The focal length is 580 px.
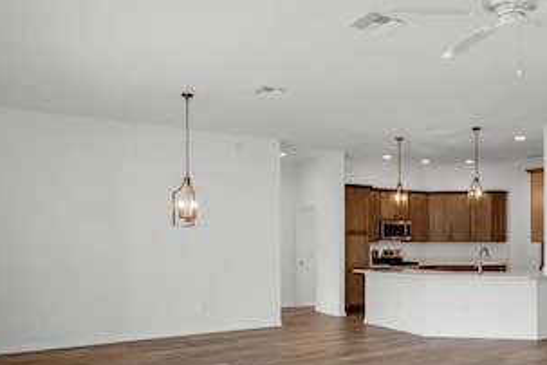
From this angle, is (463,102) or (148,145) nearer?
(463,102)

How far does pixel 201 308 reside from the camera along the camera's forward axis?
27.7ft

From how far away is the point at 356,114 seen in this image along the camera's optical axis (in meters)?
7.11

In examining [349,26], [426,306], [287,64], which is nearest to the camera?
[349,26]

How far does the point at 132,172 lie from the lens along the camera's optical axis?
8.17 metres

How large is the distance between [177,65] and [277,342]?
3.84 meters

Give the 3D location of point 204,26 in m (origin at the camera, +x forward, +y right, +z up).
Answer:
(4.41, -0.45, 1.10)

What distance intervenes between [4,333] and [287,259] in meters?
5.50

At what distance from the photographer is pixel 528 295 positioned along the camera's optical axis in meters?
7.04

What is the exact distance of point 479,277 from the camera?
24.2 feet

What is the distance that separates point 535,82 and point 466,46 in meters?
2.63

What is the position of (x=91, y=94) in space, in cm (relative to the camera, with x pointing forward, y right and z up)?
(673, -186, 90)

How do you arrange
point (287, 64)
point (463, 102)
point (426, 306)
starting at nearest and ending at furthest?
1. point (287, 64)
2. point (463, 102)
3. point (426, 306)

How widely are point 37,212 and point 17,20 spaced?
3553 millimetres

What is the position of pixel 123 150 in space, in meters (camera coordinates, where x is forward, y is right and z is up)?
(8.15, -1.88, 0.39)

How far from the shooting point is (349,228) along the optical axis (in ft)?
35.4

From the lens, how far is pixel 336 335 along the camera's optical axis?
7.97m

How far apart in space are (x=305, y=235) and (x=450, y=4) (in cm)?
811

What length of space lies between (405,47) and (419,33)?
34 centimetres

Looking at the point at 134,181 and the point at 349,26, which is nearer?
the point at 349,26

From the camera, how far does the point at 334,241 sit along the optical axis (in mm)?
10139

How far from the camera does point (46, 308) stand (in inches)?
298

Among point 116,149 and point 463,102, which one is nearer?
point 463,102
